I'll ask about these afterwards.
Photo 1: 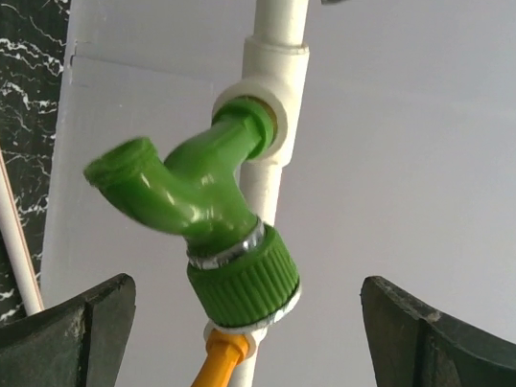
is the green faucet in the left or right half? Left.
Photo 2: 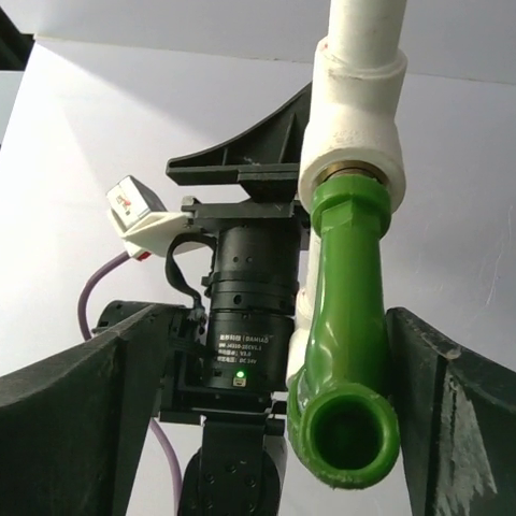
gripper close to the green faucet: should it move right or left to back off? Left.
